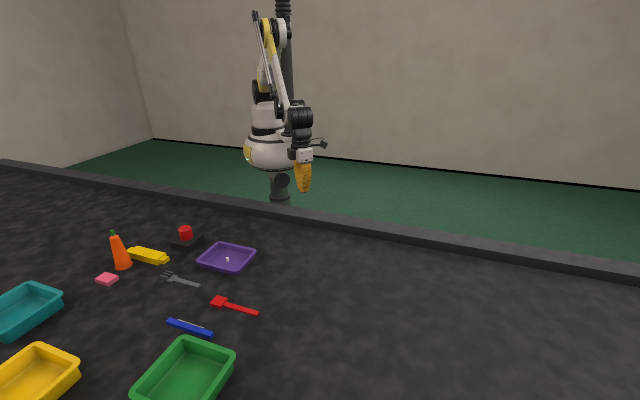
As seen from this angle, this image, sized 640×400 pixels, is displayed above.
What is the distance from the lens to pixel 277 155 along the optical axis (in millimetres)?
1539

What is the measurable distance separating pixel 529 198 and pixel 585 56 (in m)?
1.540

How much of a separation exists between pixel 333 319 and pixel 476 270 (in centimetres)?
53.5

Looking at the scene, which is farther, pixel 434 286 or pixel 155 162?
pixel 155 162

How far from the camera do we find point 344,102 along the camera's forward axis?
4331 mm

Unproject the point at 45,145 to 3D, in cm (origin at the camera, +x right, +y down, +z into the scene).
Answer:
(-367.6, -73.0, 424.2)

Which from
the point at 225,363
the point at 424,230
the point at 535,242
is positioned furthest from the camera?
the point at 535,242

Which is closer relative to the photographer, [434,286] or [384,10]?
[434,286]

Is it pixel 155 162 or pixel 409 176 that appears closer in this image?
pixel 409 176

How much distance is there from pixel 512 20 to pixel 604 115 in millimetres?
1426

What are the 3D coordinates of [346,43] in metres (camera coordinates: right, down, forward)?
(0.335, -1.978, 4.003)

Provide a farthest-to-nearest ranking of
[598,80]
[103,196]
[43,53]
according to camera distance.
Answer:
[43,53] → [598,80] → [103,196]

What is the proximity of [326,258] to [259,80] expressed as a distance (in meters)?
0.845

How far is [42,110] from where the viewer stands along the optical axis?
4153 mm

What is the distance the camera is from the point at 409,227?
4.115 feet

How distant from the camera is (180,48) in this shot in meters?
4.862

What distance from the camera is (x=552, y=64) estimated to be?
3378 millimetres

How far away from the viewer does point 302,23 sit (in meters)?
4.086

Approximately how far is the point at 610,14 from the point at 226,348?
4373mm

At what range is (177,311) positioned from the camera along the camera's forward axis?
93.2cm

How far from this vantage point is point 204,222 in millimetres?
1391

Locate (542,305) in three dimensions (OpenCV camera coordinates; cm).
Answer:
(65.5, 31.0, 93.2)

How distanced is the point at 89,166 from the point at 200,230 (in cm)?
428.7
